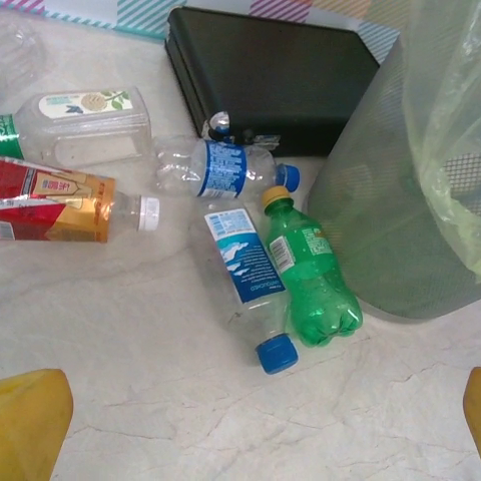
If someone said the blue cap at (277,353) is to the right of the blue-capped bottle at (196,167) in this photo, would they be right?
yes
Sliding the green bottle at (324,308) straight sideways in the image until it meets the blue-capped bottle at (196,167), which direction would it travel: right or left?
left
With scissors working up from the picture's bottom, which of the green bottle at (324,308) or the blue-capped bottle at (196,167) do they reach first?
the green bottle
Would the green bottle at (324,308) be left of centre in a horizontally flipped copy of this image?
yes
